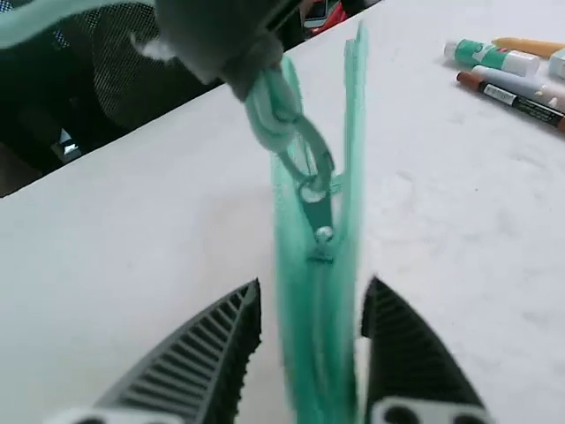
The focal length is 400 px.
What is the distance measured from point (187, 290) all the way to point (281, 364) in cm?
9.2

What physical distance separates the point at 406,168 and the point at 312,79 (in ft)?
0.528

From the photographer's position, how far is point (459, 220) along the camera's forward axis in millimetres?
241

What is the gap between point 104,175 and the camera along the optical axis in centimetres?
41.5

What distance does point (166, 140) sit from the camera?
415 mm

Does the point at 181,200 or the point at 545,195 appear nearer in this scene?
the point at 545,195

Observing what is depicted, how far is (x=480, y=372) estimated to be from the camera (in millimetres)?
187

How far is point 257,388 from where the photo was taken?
0.218 meters

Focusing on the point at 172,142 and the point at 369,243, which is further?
the point at 172,142

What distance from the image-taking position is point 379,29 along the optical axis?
1.348ft

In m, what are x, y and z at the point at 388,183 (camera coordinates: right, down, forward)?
(0.072, -0.021, 0.279)

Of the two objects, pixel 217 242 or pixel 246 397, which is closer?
pixel 246 397

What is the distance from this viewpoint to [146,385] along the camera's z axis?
0.276 ft

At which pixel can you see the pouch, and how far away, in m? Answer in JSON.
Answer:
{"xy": [352, 150], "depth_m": 0.311}

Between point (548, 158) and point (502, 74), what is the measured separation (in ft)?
0.290

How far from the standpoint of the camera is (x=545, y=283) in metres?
0.202

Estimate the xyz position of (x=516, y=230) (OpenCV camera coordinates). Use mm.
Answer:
(130, 10, 225)

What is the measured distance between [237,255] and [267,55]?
193mm
